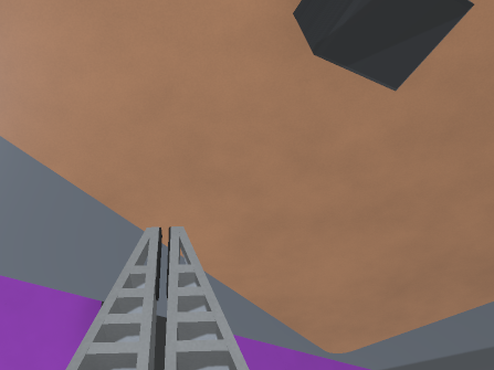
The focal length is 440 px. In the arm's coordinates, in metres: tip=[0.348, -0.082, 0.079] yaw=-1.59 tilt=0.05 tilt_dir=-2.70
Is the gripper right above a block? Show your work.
Block: pixel (377, 10)
Spot straight below the gripper: (167, 98)
Error right in the image ≈ 0.066 m
Error up in the image ≈ 0.052 m
Image right, in the arm's axes = (cos(yaw), sin(yaw)) = (cos(-1.59), sin(-1.59)) = (-0.019, -1.000)
Image up, in the arm's axes = (-sin(yaw), cos(yaw)) = (1.000, -0.019)
Move = error right × image right + error up × image up = 0.066 × (-0.019, -1.000) + 0.052 × (1.000, -0.019) = (0.051, -0.067) m
Target = tip + move = (0.348, -0.082) + (0.051, -0.067) = (0.399, -0.149) m
Length of the move = √(0.051² + (-0.067)²) = 0.084 m
Lined up (within 0.02 m)? 0.084 ≥ 0.02, so no
